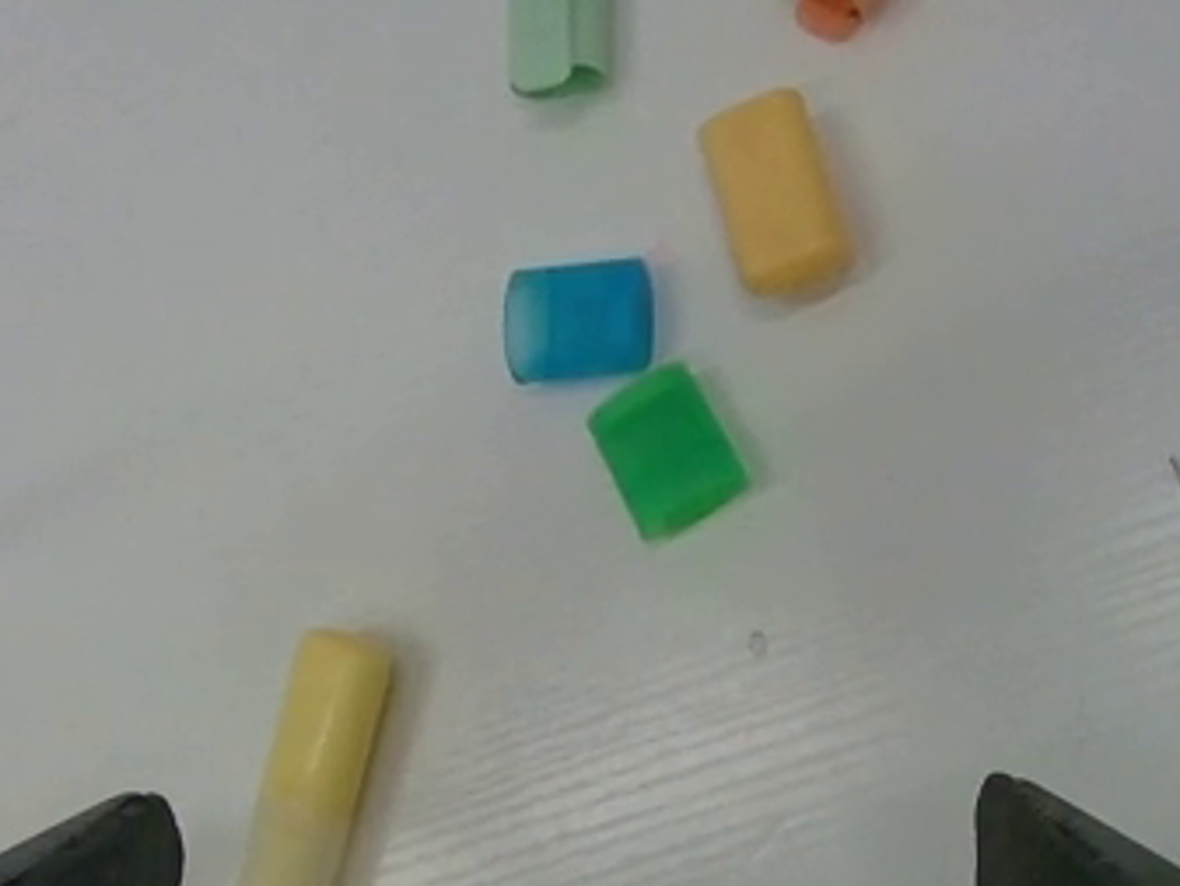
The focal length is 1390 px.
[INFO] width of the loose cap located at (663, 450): 3 centimetres
